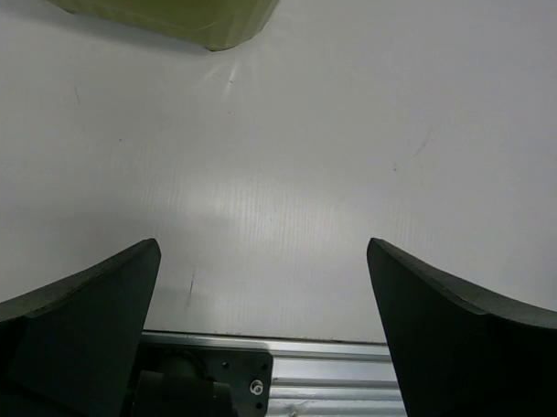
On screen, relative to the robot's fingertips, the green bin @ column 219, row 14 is higher.
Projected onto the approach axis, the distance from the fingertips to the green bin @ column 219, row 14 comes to 21.3 centimetres.
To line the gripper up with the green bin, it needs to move 3.6 centimetres left.
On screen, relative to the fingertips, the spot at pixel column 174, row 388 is lower.
